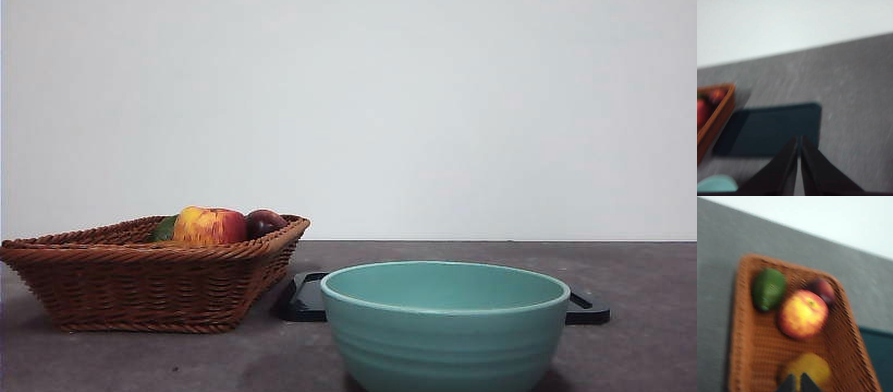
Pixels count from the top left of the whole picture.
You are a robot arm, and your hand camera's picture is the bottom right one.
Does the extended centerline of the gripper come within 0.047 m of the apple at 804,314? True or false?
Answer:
False.
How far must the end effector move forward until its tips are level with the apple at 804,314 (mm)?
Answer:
Around 261 mm to go.
